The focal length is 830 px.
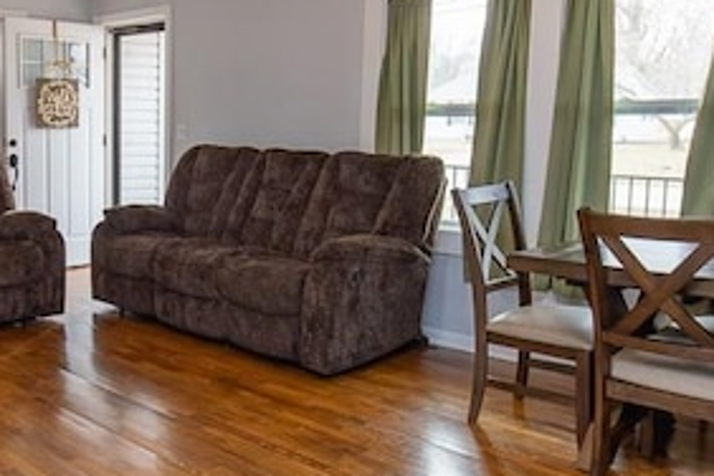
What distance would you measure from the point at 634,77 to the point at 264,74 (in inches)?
95.0

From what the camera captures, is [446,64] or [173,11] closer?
[446,64]

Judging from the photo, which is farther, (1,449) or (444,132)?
(444,132)

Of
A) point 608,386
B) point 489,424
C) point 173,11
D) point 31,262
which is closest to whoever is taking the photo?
point 608,386

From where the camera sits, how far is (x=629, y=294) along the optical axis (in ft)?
13.7

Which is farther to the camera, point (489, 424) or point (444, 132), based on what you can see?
point (444, 132)

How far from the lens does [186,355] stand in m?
4.34

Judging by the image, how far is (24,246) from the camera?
187 inches

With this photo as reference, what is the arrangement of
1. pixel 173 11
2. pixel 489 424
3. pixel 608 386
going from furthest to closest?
pixel 173 11, pixel 489 424, pixel 608 386

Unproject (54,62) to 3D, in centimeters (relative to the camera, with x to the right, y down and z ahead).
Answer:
(-247, -144, 645)

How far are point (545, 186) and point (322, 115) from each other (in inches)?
61.8

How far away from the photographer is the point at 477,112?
4614 mm

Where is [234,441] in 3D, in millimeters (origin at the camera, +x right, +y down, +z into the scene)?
(-487, 794, 3210)

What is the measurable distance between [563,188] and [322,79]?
1.73 meters

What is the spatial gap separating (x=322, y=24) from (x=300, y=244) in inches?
57.3

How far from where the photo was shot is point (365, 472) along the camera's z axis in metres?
3.01

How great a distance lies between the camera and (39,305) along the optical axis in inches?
189

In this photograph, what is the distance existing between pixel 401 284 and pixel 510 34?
4.62 feet

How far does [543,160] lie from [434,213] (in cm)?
60

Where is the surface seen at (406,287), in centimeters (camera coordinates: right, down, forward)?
(23, 26, 445)

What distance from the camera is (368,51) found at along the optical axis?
16.4ft

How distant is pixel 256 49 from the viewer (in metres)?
5.62

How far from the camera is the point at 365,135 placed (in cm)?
507
